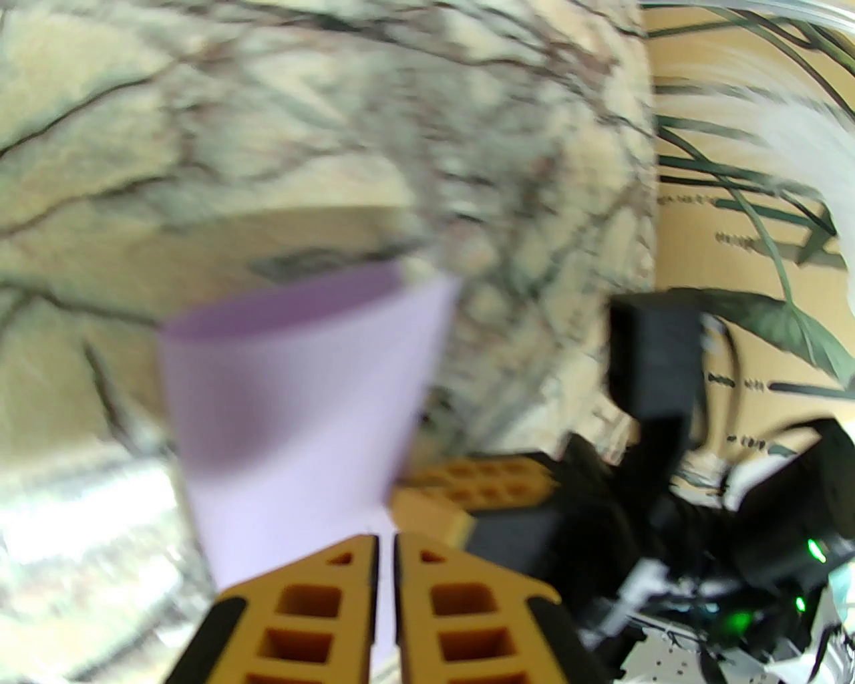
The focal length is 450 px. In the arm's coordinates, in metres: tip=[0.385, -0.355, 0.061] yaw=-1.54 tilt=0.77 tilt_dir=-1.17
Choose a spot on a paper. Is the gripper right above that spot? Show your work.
Paper: at (295, 390)
Going straight down, the gripper lands at: (257, 459)
Offset right in the image: about 0.015 m
Offset up in the image: about 0.019 m
Image right, in the arm's axes = (cos(yaw), sin(yaw)) = (cos(-1.54), sin(-1.54)) = (0.031, -1.000)
Image up, in the arm's axes = (-sin(yaw), cos(yaw)) = (1.000, 0.031)
Move = offset right * image right + offset up * image up = 0.015 * (0.031, -1.000) + 0.019 * (1.000, 0.031) = (0.019, -0.014) m
Target = tip + move = (0.385, -0.355) + (0.019, -0.014) = (0.404, -0.369) m
Distance to move = sqrt(0.019^2 + (-0.014)^2) = 0.024 m
Lined up (within 0.02 m)? 0.024 >= 0.02, so no
